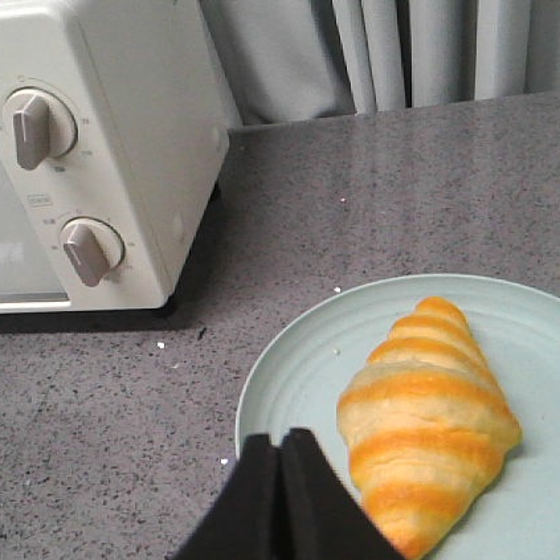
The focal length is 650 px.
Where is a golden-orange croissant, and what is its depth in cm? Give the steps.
Location: (428, 424)
Edge pixels: (361, 371), (489, 483)
Size in the image = √((489 - 361)² + (483 - 371)²) = 170 px
Actual size ≈ 7.6 cm
Distance = focal length × actual size / size in the image = 650 × 7.6 / 170 = 29.1 cm
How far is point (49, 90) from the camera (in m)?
0.317
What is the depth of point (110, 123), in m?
0.335
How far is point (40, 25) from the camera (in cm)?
30.0
